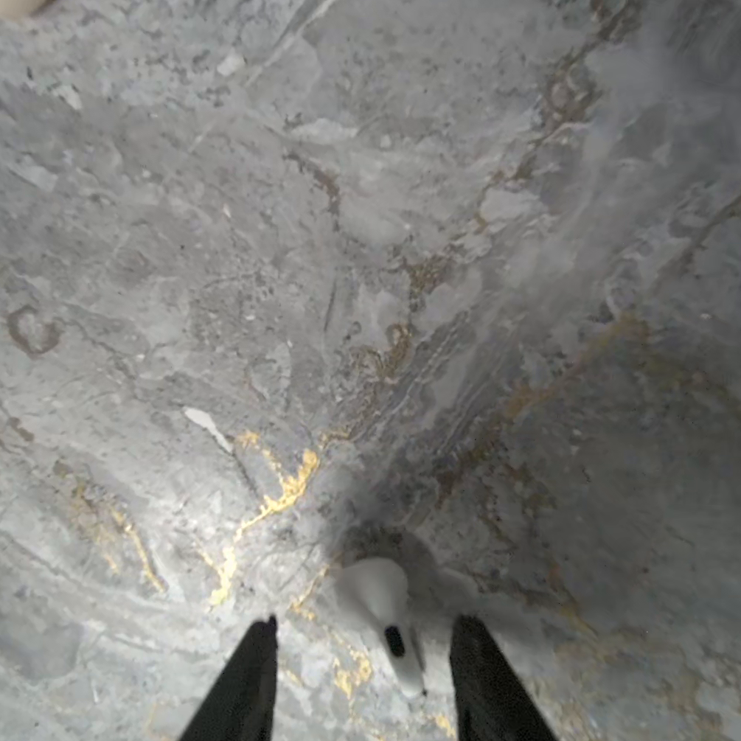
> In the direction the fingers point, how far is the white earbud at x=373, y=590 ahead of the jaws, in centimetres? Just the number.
1.4
